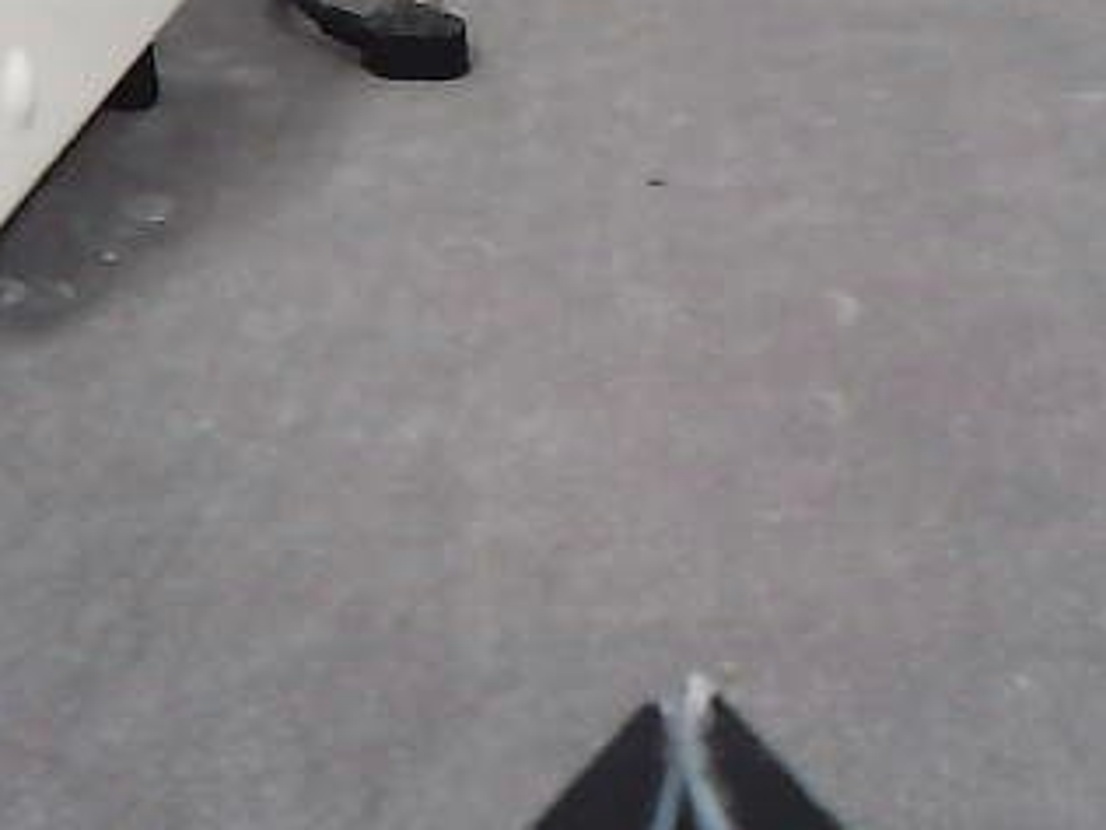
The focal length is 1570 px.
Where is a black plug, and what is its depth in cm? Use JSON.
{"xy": [414, 36], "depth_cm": 54.9}
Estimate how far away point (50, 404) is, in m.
0.370
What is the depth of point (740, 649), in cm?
31.6
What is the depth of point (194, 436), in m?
0.364
